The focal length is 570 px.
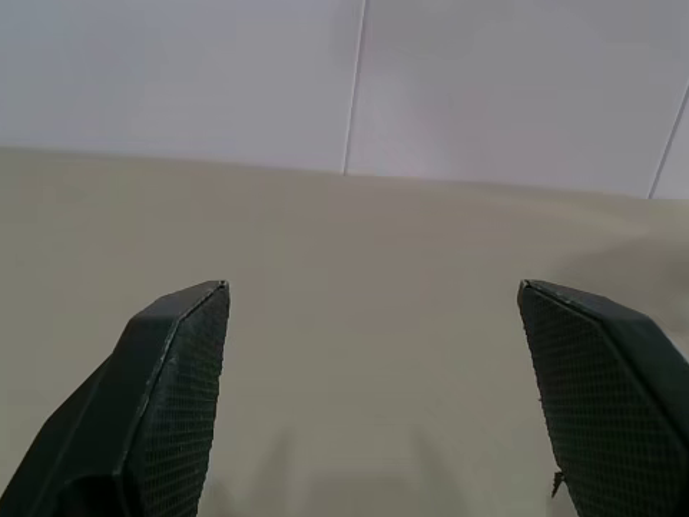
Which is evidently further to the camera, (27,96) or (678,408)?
(27,96)

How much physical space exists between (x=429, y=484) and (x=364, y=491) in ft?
0.084

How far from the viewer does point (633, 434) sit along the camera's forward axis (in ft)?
0.228

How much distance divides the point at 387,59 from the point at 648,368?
49.6cm

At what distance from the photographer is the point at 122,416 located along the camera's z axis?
63mm

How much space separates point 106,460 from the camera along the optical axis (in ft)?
0.192

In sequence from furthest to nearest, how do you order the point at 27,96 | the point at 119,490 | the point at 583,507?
the point at 27,96 → the point at 583,507 → the point at 119,490

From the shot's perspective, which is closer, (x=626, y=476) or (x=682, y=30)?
(x=626, y=476)

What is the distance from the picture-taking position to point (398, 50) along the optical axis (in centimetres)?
52.1

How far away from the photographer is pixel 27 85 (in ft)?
1.628

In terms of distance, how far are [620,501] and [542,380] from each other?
2.8 cm

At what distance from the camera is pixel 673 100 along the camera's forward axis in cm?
58.3

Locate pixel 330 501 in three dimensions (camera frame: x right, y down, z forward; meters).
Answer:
(-0.006, 0.087, 0.199)

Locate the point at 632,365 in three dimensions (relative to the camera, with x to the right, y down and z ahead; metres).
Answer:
(0.036, 0.013, 0.071)

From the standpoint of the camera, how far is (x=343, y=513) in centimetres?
19.6

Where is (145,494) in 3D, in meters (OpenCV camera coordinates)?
(-0.022, 0.027, 0.062)

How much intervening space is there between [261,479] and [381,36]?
426 mm

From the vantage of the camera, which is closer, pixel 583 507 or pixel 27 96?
pixel 583 507

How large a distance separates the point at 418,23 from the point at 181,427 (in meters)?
0.505

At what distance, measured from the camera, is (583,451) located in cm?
8.2

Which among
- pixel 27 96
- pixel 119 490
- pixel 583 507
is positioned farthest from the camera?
pixel 27 96

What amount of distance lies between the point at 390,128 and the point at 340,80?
2.73 inches

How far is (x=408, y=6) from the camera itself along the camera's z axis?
502mm
